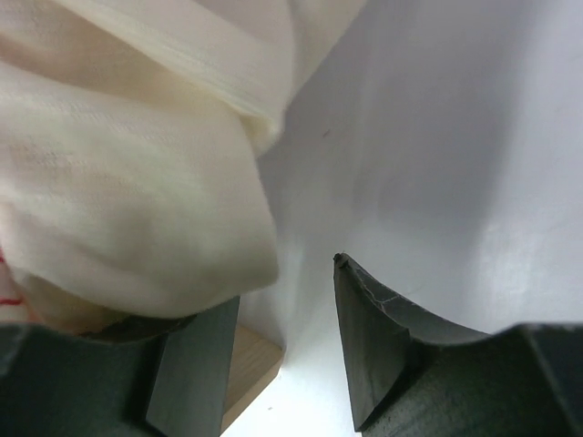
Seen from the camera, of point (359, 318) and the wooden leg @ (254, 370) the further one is the wooden leg @ (254, 370).
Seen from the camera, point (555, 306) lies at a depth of 14 centimetres.
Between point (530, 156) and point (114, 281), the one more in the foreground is point (114, 281).
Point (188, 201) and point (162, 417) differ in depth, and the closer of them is point (162, 417).
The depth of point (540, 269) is 14 centimetres.
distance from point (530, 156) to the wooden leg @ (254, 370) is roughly 15 centimetres
